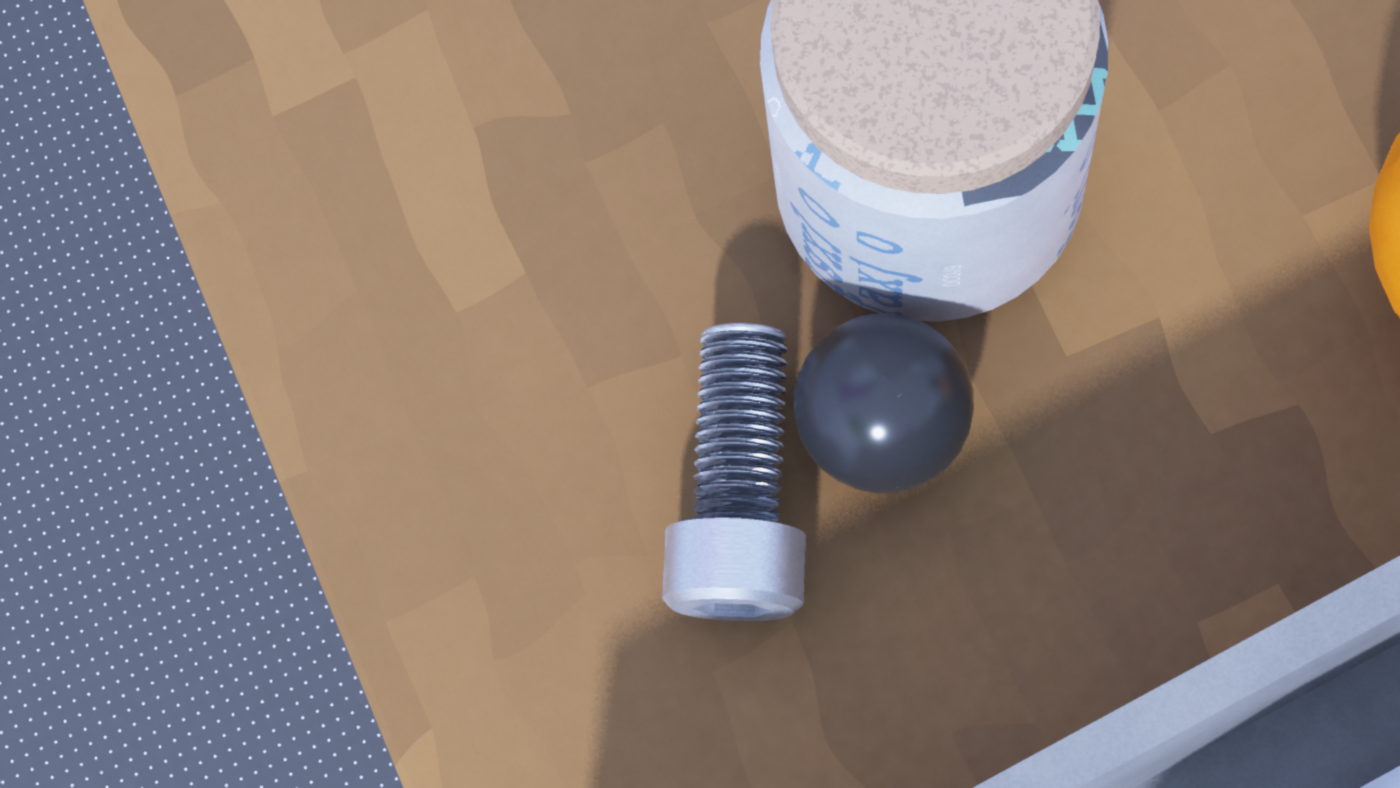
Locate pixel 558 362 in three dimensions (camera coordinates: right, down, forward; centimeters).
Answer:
(-3.3, -0.7, 68.4)

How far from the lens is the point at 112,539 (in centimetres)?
158.7

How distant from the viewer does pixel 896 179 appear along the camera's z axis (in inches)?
23.20

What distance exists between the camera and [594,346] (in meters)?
0.684

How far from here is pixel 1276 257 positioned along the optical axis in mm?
679

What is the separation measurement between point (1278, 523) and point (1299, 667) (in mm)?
88

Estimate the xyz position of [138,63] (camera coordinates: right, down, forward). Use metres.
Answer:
(-0.134, -0.079, 0.709)

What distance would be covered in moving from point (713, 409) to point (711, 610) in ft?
0.146

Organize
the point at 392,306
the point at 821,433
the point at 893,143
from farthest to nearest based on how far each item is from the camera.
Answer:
the point at 392,306
the point at 821,433
the point at 893,143

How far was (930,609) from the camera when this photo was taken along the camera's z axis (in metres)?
0.664

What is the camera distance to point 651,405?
0.680 metres

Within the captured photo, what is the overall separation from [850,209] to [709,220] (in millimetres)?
85

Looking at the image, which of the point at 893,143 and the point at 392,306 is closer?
the point at 893,143

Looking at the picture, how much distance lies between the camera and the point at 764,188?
69.1cm

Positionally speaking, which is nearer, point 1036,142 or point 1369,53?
point 1036,142

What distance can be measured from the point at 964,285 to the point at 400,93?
0.147m

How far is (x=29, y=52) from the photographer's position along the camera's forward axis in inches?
65.40
